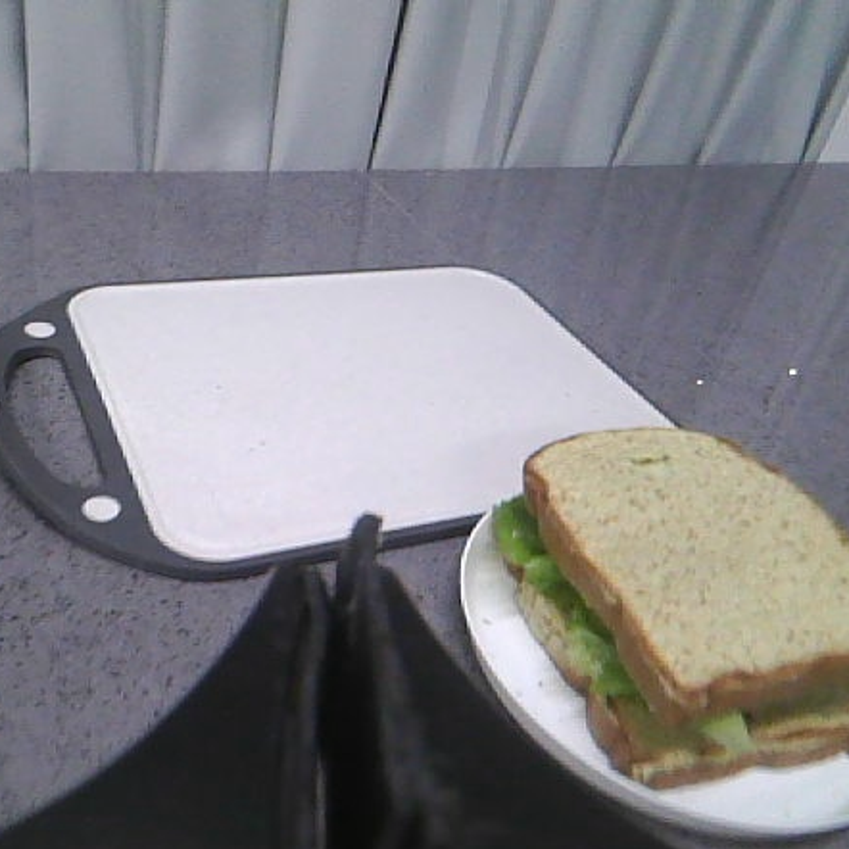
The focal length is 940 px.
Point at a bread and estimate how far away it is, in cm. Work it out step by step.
Pixel: (740, 604)
Edge pixels: (554, 444), (823, 687)
Size in pixels = sqrt((823 - 554)^2 + (687 - 444)^2) = 363 px
Real size ≈ 13.6 cm
Distance = focal length * real size / size in pixels = 940 * 13.6 / 363 = 35.2 cm
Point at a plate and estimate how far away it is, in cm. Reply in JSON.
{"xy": [838, 792], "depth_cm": 34.5}
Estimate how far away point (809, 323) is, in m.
0.693
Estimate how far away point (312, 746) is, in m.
0.087
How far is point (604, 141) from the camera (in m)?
0.904
